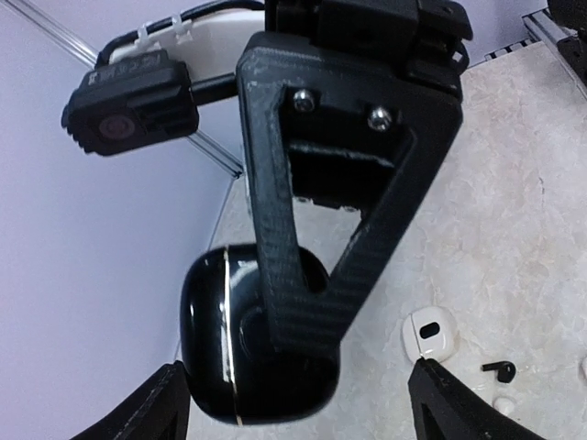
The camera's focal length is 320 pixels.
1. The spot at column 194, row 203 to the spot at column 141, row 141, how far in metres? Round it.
Close to 0.63m.
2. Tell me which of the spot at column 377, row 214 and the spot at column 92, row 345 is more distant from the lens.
The spot at column 92, row 345 is deeper.
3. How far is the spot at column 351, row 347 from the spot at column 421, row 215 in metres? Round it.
It comes to 0.17m.
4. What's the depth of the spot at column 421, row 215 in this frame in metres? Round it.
It's roughly 0.35m from the lens.
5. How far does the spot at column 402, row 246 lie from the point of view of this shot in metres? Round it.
Close to 0.35m.
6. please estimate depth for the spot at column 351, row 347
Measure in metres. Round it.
The depth is 0.32m.
